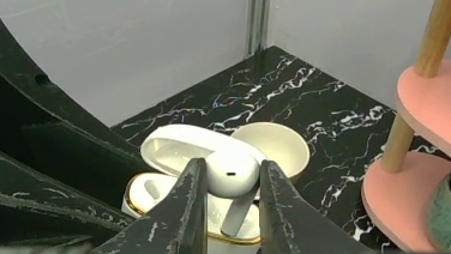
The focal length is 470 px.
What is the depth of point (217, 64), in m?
0.94
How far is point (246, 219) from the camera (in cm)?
16.9
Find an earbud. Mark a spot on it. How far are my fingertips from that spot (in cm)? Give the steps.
Where the fingertips would meet: pixel (234, 170), depth ~ 14.9 cm
Earbud: pixel (233, 170), depth ~ 14.1 cm
Ahead = object depth - fingertip depth = 14.1 - 14.9 = -0.8 cm
Right of the fingertips ~ 0.0 cm
Down from the fingertips ~ -0.1 cm
Total distance = sqrt(ahead**2 + right**2 + down**2) = sqrt((-0.8)**2 + 0.0**2 + (-0.1)**2) = 0.8 cm
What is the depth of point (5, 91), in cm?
17.1
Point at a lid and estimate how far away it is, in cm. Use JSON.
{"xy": [172, 145], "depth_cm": 17.3}
